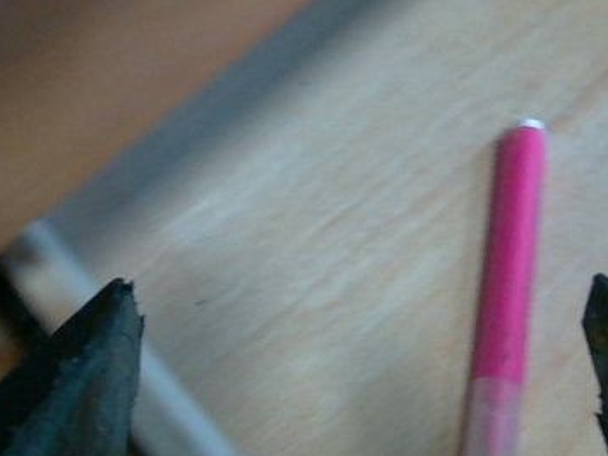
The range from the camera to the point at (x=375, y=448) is 9 in.
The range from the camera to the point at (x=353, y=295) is 9 in.
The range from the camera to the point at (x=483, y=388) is 9 in.
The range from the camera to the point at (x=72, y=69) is 4 in.
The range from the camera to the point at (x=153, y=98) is 5 in.
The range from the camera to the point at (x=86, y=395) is 3 in.
